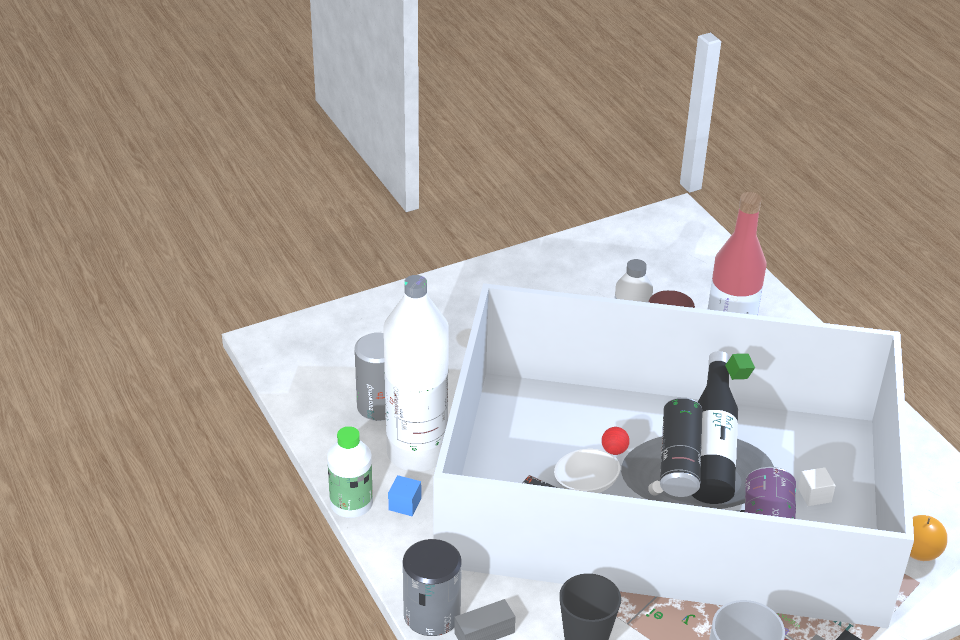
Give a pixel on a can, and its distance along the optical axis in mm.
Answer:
[370, 376], 2254 mm

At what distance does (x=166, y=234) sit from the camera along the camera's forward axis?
3.786 metres

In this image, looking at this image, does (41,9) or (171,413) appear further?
(41,9)

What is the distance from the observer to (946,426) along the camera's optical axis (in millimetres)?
3327

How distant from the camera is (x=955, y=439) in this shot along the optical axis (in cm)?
329.7

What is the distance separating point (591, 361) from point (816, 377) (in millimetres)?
330

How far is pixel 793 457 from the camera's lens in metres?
2.269

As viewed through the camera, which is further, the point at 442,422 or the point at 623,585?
the point at 442,422

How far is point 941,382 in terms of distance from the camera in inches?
135.17

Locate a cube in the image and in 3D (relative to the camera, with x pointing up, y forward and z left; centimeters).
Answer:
(404, 495), at (-24.1, 215.2, 10.3)

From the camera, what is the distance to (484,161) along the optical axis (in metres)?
4.050

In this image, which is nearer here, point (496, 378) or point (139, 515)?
point (496, 378)

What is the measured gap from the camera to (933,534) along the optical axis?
2.092 meters

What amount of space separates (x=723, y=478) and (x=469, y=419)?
0.377m

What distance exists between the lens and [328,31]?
3998 mm

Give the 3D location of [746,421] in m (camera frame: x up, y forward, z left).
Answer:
(-0.150, 2.325, -0.395)

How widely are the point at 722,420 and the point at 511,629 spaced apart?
16.33 inches

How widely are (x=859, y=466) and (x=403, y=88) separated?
173.3 cm

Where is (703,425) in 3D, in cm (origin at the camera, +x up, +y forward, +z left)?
(-14.5, 215.4, -30.7)
